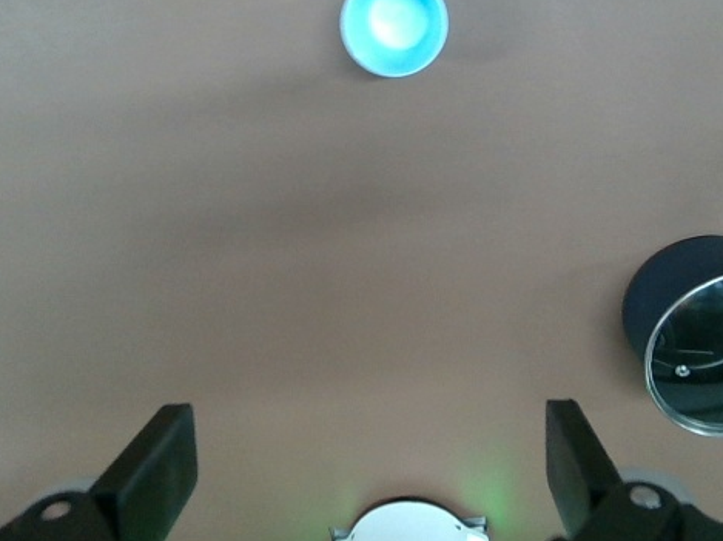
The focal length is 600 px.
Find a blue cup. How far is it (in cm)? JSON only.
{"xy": [393, 16], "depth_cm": 49.3}
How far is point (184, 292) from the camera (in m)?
0.609
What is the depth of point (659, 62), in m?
0.522
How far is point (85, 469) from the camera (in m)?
0.689
